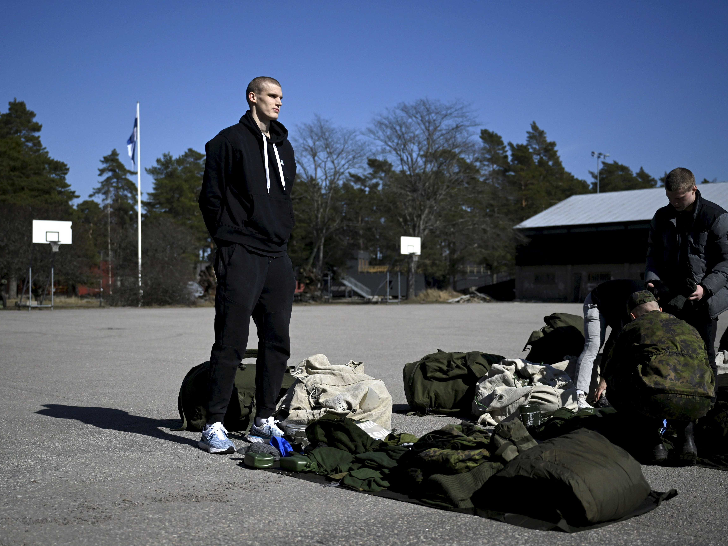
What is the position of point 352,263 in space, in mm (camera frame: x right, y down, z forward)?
(-1078, -902, 66316)

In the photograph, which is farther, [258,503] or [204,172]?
[204,172]

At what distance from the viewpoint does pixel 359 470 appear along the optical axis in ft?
12.4

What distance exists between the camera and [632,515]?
3164 millimetres

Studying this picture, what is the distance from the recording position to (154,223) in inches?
1886

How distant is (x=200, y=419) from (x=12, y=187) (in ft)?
172

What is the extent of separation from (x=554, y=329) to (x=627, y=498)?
3976mm

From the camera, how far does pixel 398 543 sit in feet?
9.14

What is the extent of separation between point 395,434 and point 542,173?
7579cm

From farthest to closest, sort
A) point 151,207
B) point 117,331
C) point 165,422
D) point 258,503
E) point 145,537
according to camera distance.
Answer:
point 151,207, point 117,331, point 165,422, point 258,503, point 145,537

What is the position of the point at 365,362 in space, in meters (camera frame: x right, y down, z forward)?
(0.02, 1.25, 9.48)

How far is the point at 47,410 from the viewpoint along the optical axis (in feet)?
19.3

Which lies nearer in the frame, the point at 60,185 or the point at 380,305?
the point at 380,305

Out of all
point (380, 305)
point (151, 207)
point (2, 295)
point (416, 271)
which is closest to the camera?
point (2, 295)

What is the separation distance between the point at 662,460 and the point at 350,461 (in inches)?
76.1

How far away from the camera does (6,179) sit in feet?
164

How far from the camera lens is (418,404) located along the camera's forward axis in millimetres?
5975

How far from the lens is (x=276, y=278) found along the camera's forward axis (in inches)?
182

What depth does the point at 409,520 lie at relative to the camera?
3099 mm

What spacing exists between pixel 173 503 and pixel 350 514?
0.87 m

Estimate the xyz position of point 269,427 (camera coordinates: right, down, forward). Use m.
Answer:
(-0.65, 1.05, 4.64)

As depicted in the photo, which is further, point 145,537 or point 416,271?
point 416,271

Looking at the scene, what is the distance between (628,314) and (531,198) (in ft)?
228
